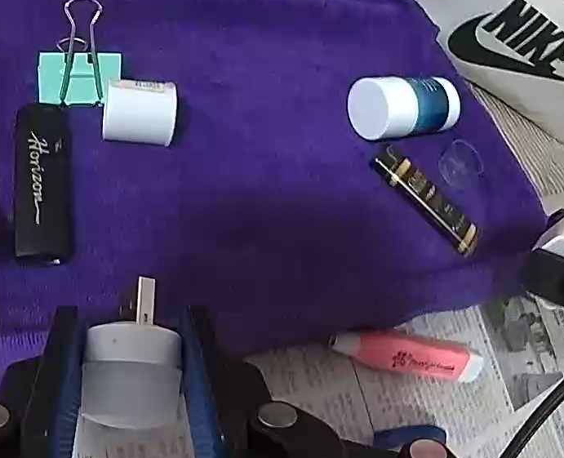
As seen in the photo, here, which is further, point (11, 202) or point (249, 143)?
point (249, 143)

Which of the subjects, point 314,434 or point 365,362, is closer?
point 314,434

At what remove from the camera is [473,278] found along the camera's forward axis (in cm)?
23.0

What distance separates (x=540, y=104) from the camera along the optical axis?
1.353ft

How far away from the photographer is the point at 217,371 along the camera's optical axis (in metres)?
0.095

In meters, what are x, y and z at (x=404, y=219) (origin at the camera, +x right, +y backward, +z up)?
(0.070, -0.277, 0.005)

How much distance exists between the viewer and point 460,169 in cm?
32.5

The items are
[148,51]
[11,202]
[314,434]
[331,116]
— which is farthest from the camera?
[331,116]

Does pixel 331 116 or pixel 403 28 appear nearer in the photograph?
pixel 331 116

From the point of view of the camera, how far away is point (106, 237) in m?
0.198

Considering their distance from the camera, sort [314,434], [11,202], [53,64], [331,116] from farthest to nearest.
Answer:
[331,116], [53,64], [11,202], [314,434]

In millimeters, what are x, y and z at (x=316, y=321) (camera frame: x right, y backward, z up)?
(16, -210, -39)

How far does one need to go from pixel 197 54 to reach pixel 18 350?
208 mm

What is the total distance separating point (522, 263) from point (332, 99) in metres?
0.152

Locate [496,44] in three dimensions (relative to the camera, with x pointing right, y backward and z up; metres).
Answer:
(0.188, -0.371, 0.142)

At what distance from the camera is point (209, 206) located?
8.97 inches

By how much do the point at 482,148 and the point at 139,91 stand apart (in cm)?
22.8

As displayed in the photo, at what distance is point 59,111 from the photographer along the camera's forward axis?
0.686 ft

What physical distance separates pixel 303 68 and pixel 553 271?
0.659ft

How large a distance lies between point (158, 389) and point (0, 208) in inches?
4.91

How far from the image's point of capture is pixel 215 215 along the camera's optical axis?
226 mm

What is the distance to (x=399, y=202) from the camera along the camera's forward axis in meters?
0.283

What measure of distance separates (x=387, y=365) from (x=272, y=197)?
3.83 inches
